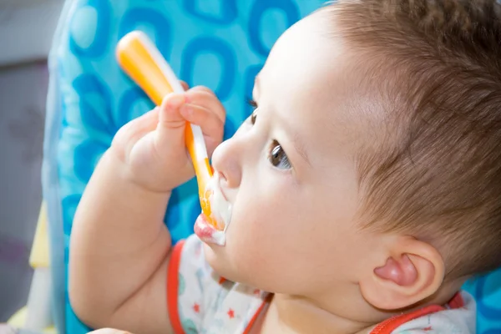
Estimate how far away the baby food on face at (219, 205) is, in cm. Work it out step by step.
Opposite edges: (214, 172), (224, 230)
True size ≈ 3.0 cm
Size in the image = √((224 - 214)² + (230 - 172)²) = 59 px
Focal length ≈ 1470 px
Depth = focal length × true size / size in the image = 1470 × 3.0 / 59 = 74.7 cm
